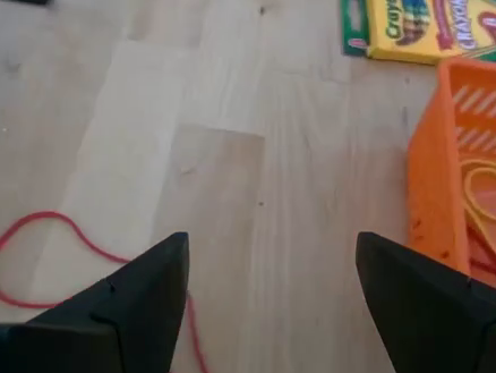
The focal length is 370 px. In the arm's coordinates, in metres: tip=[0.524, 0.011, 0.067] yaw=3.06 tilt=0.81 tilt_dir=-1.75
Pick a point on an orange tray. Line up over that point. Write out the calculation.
Orange tray: pixel (434, 167)
Where the gripper would land: (246, 286)
Offset right in the picture ≈ 0.076 m
Offset up in the picture ≈ 0.042 m
Picture right, in the arm's axes = (cos(yaw), sin(yaw)) = (cos(3.06), sin(3.06)) = (-0.997, 0.082)
Picture up, in the arm's axes = (-sin(yaw), cos(yaw)) = (-0.082, -0.997)
Move = offset right · picture right + offset up · picture up = 0.076 · (-0.997, 0.082) + 0.042 · (-0.082, -0.997) = (-0.079, -0.036) m
Goal = tip + move = (0.524, 0.011) + (-0.079, -0.036) = (0.445, -0.025) m
Length of the move = √((-0.079)² + (-0.036)²) = 0.087 m
Lined up to begin with (within 0.02 m)? 0.087 ≥ 0.02, so no
